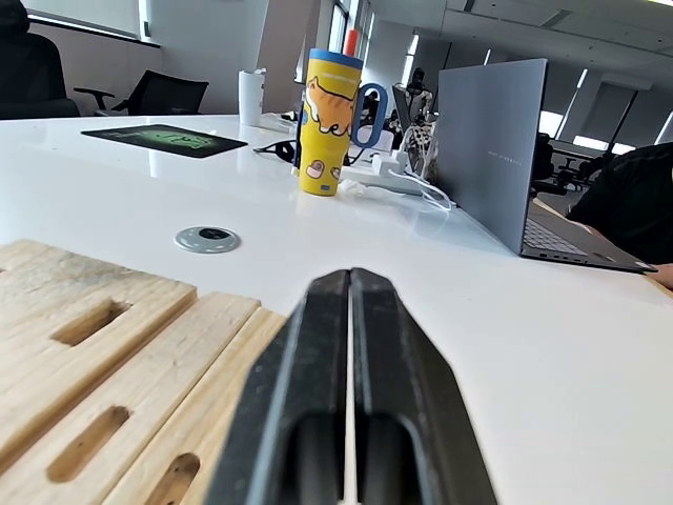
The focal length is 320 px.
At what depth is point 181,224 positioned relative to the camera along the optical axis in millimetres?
338

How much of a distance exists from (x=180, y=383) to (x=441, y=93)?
0.671 m

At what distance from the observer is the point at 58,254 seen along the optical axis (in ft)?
0.679

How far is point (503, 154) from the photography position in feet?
1.433

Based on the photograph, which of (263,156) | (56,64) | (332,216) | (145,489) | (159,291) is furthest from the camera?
(56,64)

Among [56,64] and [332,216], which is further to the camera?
[56,64]

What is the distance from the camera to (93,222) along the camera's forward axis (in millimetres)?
304

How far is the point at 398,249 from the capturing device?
388 mm

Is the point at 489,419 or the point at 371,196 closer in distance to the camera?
the point at 489,419

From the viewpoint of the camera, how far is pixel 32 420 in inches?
4.48

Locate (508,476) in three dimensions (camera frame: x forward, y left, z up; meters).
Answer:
(0.157, -0.081, -0.102)

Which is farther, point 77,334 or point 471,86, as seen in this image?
point 471,86

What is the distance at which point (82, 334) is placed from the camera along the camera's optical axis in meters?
0.160

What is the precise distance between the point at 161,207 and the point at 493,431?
0.385 meters

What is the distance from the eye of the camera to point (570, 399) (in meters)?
0.212

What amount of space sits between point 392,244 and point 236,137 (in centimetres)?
69.7

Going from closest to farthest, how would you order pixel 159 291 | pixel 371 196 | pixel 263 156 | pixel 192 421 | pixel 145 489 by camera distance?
1. pixel 145 489
2. pixel 192 421
3. pixel 159 291
4. pixel 371 196
5. pixel 263 156

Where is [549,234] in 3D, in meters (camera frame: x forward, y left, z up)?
(0.534, -0.345, 0.056)

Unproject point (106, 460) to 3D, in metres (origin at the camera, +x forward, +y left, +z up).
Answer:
(0.108, 0.080, -0.065)

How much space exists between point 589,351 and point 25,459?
1.154 feet

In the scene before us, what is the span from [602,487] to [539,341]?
12.4cm

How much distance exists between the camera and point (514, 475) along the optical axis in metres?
0.158

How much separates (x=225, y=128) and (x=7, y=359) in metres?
1.003
